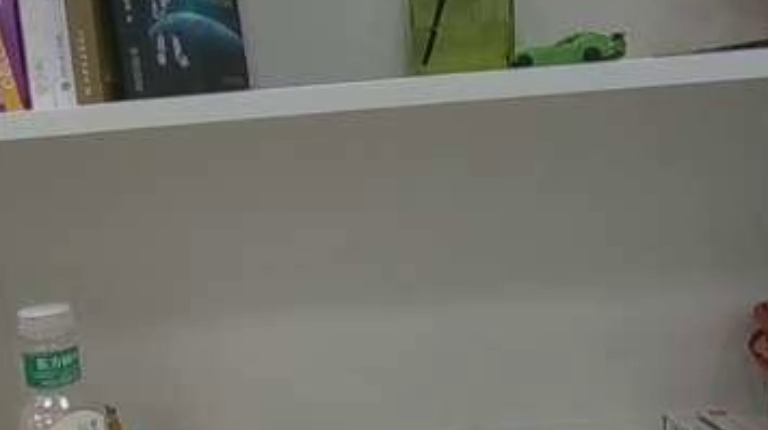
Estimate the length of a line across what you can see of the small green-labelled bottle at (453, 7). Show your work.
Physical span ≈ 8.9 cm
Edges: (409, 7), (513, 7)
Span in the image = 513 − 409 = 104 px
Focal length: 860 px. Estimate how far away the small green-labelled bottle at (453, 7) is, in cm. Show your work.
Depth = focal length × physical span / span in the image = 860 × 8.9 / 104 = 73.6 cm
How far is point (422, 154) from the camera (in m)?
0.80
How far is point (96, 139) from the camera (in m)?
0.70
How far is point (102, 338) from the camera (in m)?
0.84
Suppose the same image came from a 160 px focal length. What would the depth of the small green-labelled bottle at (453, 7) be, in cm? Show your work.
Depth = focal length × physical span / span in the image = 160 × 8.9 / 104 = 13.7 cm
